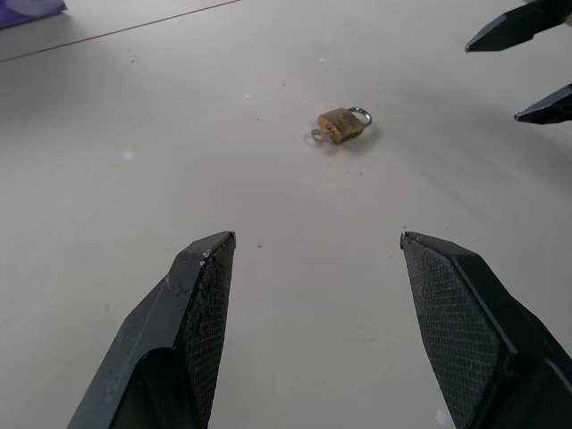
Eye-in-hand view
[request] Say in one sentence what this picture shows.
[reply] A small brass-coloured padlock lies on a pale surface, with a gripper's dark jaws reaching in from the bottom of the picture.
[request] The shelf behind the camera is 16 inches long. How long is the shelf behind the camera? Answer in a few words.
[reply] 16 inches
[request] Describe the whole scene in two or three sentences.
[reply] A pale, lightly marked surface fills most of the view, with a small brass padlock lying on it above the centre. Two dark, textured gripper jaws come up from the bottom edge, and two more dark pointed tips show at the upper right. A bit of something purple and a thin reddish line can be seen at the upper left.
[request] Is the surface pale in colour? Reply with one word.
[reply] Yes
[request] Compute the depth of the padlock seen at <342, 123> in camera coordinates.
[reply] approximately 24.2 cm
